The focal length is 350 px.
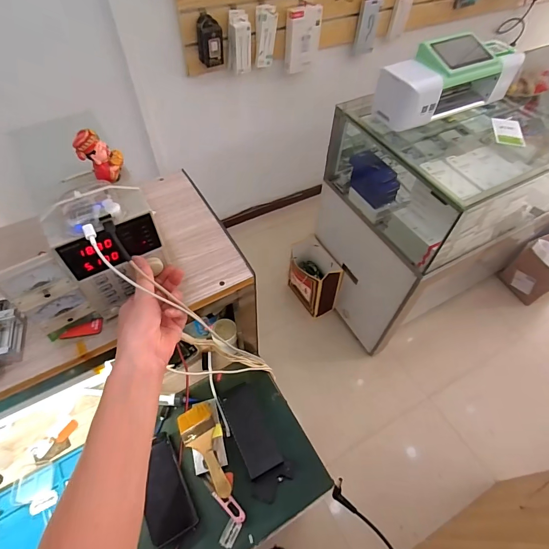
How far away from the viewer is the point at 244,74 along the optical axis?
4.586ft

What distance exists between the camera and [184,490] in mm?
621

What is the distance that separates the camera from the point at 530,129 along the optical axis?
58.91 inches

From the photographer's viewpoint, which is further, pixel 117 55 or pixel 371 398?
pixel 371 398

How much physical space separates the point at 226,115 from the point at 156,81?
1.053 ft

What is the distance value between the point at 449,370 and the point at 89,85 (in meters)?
1.777

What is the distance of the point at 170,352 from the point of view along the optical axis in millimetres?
408

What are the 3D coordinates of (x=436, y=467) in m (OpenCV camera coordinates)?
(0.627, 0.746, 1.352)

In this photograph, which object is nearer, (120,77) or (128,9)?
(128,9)

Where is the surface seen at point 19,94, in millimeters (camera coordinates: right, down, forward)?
(-839, -592, 1152)

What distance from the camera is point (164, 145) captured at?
1.467 metres

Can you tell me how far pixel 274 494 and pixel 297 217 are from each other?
49.68 inches

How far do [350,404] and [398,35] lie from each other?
1695 mm

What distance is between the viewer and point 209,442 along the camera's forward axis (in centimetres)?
64.5

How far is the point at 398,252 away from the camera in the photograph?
1.155 metres

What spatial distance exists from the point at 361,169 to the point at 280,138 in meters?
0.630

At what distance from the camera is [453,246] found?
101.9 centimetres

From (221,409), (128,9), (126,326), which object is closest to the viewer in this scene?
(126,326)

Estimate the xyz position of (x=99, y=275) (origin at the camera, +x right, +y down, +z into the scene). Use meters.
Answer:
(-0.211, 0.001, 0.422)

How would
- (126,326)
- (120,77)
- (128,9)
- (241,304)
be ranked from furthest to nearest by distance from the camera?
(120,77)
(128,9)
(241,304)
(126,326)

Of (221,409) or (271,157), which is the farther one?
(271,157)

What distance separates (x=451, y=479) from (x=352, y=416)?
420mm

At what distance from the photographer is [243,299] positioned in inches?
22.92
